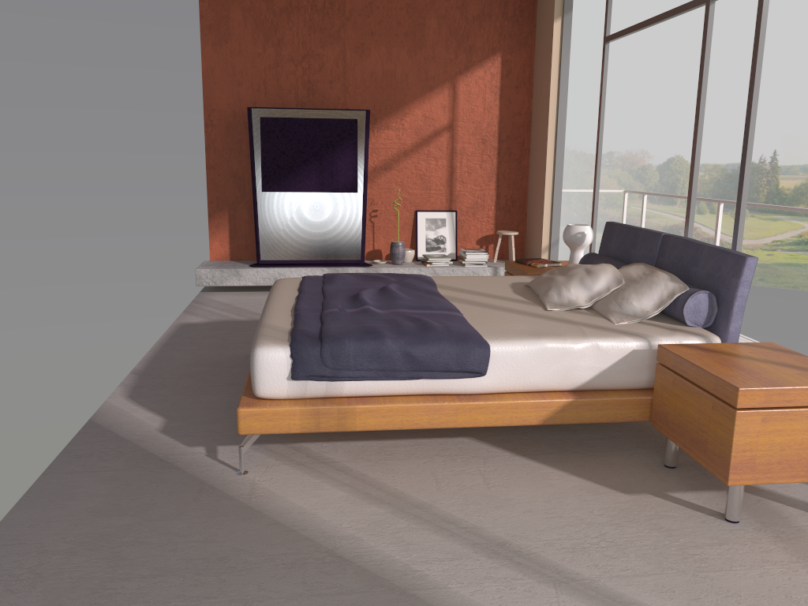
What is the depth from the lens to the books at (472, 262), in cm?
751.0
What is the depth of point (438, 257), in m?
7.462
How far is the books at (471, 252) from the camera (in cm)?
748.7
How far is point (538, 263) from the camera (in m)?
5.551
